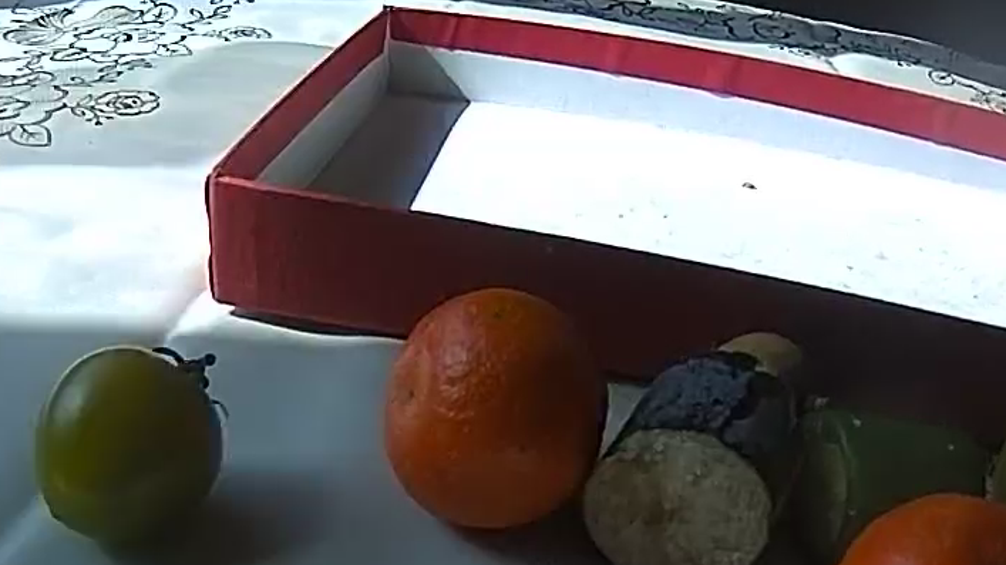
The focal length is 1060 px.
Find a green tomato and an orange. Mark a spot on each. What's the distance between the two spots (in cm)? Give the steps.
Green tomato: pixel (128, 450), depth ≈ 17.3 cm
Orange: pixel (494, 410), depth ≈ 17.7 cm
Gap in the image plane ≈ 6.2 cm
Depth gap = 17.7 - 17.3 = 0.4 cm
Straight-line distance = sqrt(gap in the image plane^2 + depth gap^2) = sqrt(6.2^2 + 0.4^2) = 6.2 cm
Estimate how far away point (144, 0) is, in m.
0.50
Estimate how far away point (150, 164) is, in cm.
32.4
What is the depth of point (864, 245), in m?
0.32
